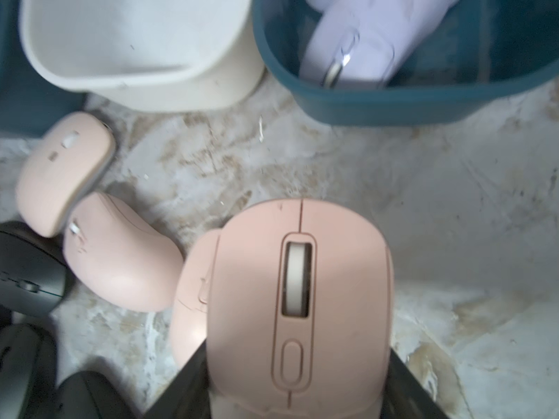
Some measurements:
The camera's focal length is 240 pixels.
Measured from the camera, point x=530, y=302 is 0.142 meters away.
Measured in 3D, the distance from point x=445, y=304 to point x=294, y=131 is 0.160 meters.
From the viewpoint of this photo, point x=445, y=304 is 0.154 meters away.
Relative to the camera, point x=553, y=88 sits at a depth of 0.145 meters.
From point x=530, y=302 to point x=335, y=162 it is 0.155 meters.
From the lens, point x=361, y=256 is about 0.068 meters away.
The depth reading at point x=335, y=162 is 0.178 meters.
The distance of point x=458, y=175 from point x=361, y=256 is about 0.139 meters.
